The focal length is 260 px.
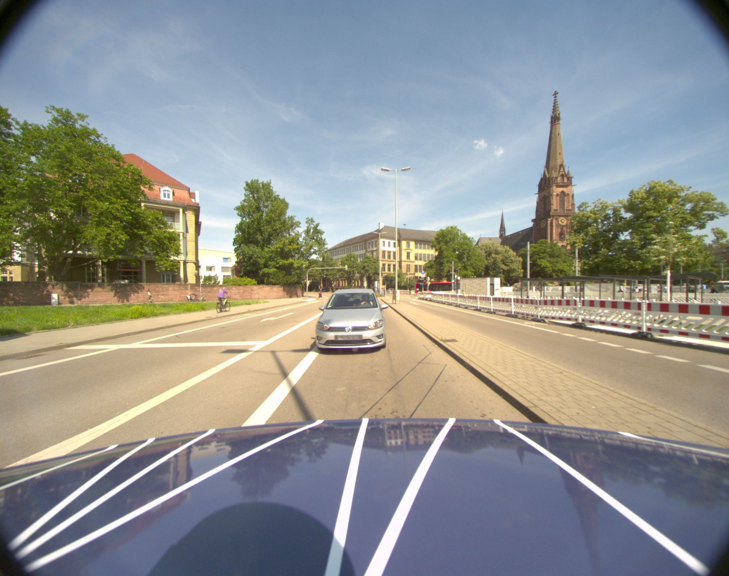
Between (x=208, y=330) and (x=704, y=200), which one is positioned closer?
(x=208, y=330)

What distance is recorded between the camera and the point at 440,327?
9.96 metres

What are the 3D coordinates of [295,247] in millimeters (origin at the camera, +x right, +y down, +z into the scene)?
(-12025, -7490, 43747)

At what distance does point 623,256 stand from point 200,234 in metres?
90.8

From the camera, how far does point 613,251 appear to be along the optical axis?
57845 millimetres

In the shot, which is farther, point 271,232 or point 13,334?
point 271,232

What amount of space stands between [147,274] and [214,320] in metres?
34.4

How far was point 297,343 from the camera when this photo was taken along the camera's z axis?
8.22 meters

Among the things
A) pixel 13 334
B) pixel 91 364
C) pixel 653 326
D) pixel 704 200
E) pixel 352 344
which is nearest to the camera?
pixel 352 344

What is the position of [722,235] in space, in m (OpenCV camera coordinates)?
(57.31, -8.86, 41.19)

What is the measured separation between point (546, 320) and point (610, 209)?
2458 inches

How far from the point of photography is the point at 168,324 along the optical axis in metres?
12.8

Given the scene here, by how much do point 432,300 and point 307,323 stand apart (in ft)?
76.3

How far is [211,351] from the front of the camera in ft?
24.7

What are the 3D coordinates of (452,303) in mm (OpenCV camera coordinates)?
(8352, 1228, 24576)

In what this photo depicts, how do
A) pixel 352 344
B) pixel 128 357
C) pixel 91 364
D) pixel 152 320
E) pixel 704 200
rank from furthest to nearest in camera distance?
pixel 704 200, pixel 152 320, pixel 128 357, pixel 91 364, pixel 352 344

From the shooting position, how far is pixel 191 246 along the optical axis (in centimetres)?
4227

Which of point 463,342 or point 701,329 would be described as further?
point 701,329

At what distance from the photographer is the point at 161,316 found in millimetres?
15066

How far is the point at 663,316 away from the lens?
24.2 feet

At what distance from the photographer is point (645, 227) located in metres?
47.2

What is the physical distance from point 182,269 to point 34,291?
1542 centimetres

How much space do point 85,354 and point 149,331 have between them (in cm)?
354
